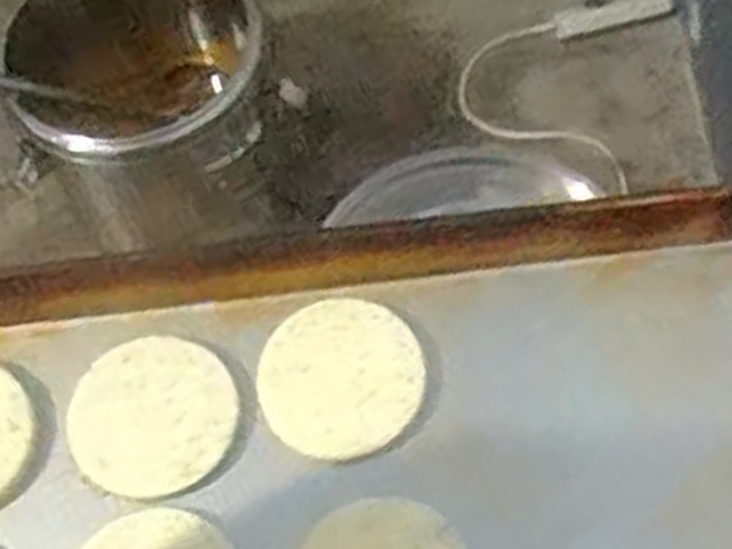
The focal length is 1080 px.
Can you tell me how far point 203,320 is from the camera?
0.665 m

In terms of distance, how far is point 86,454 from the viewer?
25.22 inches

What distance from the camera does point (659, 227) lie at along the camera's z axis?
0.652 m

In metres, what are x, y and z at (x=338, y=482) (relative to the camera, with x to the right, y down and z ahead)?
(-0.016, 0.120, 0.625)

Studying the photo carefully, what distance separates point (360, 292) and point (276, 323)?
0.056 metres

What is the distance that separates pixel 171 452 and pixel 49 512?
3.02 inches

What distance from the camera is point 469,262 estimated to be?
67.5cm

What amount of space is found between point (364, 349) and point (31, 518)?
0.706 feet

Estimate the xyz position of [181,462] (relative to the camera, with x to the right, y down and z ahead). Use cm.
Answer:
(-10.8, 11.0, 63.8)

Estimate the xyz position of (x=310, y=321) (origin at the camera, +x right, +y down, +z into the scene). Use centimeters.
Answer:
(-3.4, 2.9, 66.6)

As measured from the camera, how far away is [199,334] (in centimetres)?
65.9

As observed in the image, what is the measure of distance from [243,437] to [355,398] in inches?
2.75

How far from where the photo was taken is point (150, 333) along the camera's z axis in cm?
66.4

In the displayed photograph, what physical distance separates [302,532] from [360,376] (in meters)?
0.096

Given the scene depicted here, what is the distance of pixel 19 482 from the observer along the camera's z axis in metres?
0.637

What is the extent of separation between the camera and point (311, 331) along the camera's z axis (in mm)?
662

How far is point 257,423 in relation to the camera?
2.102ft

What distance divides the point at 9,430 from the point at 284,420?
6.42 inches
